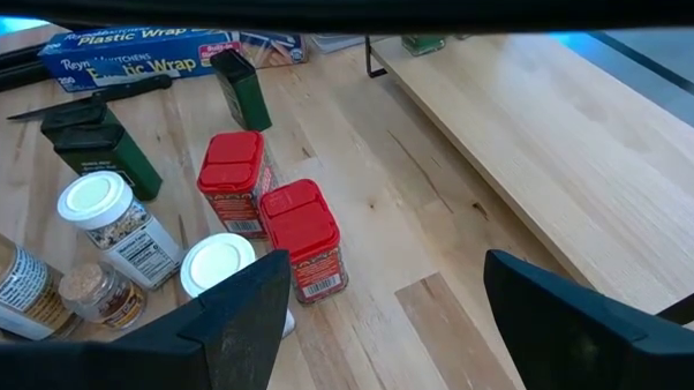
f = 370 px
At what distance from the camera does the surface at (314, 308) appear? Measure in centimeters. Just the number.
30.9
Distance, the red tins seen at (271, 217) to the surface at (359, 200)? Measure in centimeters. Just the number.
12.4
In this picture, how far from the camera is the surface at (654, 231)? Measure in centimeters. Just the number.
27.9
What's the distance from my viewpoint to the red tins seen at (271, 217)? Measure in centimeters. Just the number.
27.1
The surface at (294, 73) is it farther from camera than the surface at (436, 174)? Return a boolean.
True
For this image, determine the depth of the surface at (359, 200). Measure in centimeters. Just the number.
37.5
I want to know how far the surface at (363, 298) is from the camera. Measure in centimeters. Just the number.
31.1
